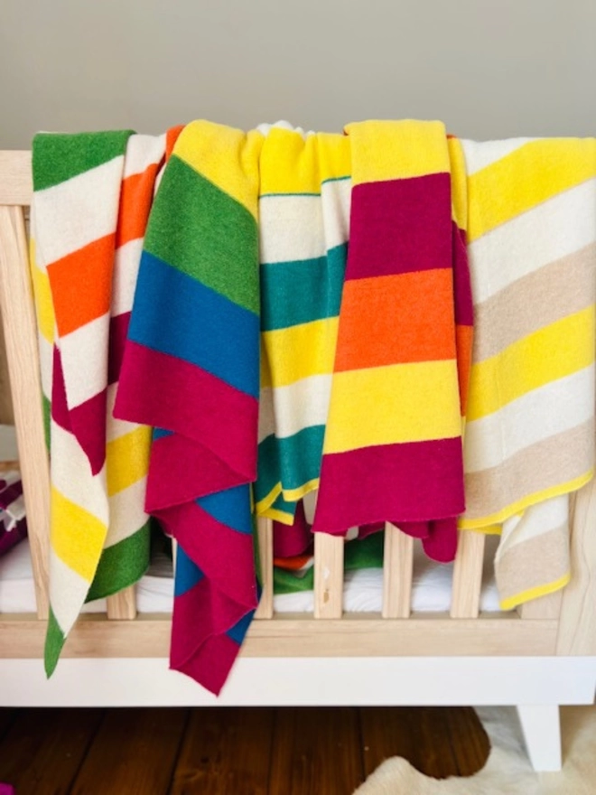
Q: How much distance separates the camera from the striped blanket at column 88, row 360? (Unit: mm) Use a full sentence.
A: The camera is separated from the striped blanket at column 88, row 360 by 1045mm.
